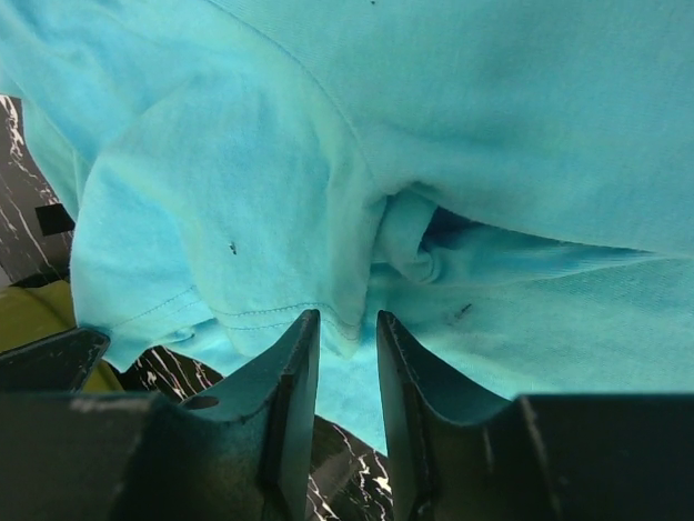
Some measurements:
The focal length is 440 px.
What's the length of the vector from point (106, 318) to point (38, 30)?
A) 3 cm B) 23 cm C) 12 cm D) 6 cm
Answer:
C) 12 cm
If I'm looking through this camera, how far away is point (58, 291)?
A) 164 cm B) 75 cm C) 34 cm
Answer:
C) 34 cm
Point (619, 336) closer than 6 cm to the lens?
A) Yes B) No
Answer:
B) No
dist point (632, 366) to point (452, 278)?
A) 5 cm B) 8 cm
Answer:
A) 5 cm
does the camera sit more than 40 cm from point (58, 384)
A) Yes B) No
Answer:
B) No
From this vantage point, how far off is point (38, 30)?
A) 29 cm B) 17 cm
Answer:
B) 17 cm
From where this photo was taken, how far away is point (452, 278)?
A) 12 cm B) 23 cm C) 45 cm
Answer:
A) 12 cm
